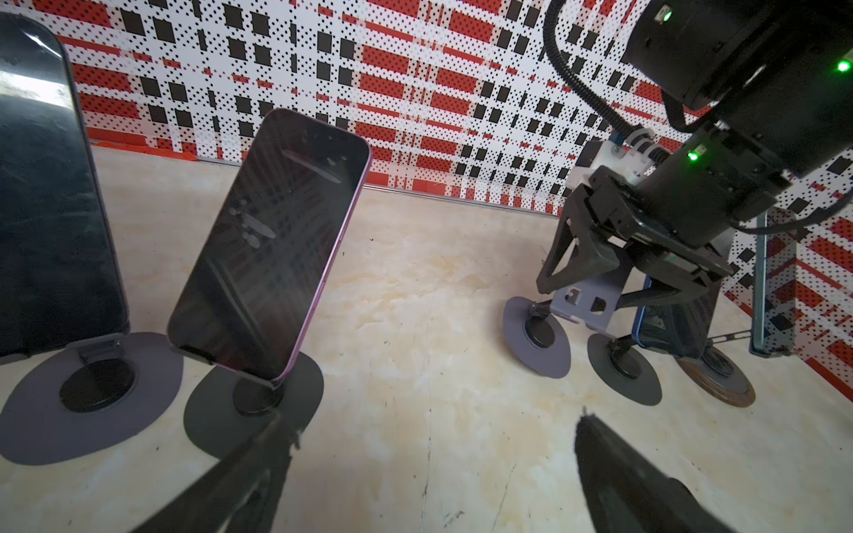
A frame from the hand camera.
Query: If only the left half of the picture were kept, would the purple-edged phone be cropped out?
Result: no
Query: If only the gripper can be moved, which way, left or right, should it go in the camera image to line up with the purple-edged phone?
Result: left
